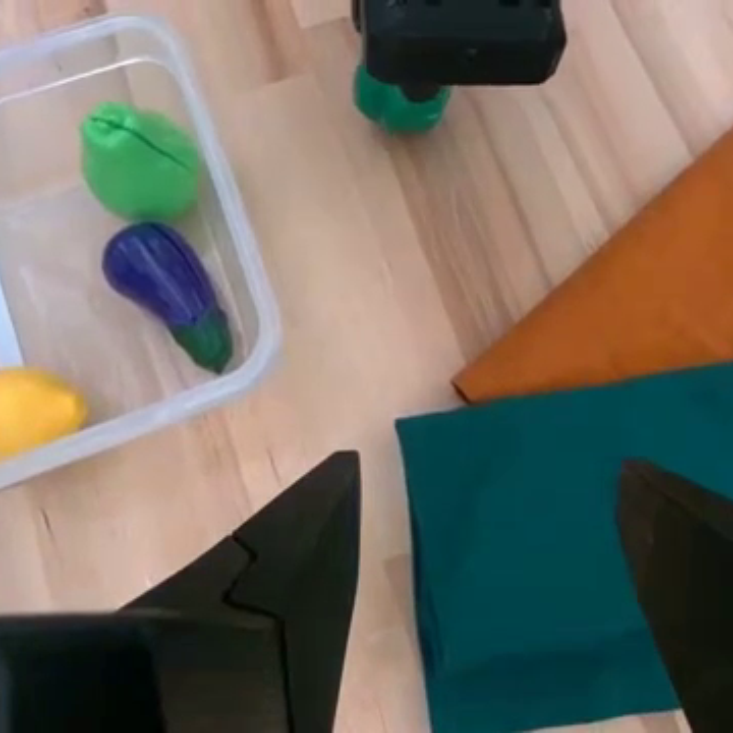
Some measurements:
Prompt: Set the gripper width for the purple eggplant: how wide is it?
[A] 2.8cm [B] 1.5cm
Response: [A]

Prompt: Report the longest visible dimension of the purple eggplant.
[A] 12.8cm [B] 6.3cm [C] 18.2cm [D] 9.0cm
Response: [B]

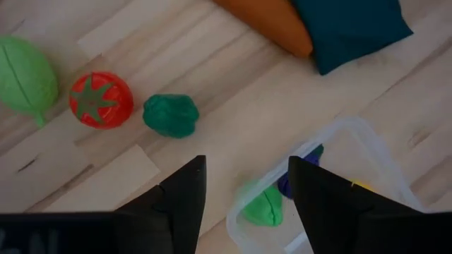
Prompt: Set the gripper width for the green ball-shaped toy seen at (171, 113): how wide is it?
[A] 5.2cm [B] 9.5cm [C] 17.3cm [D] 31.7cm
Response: [A]

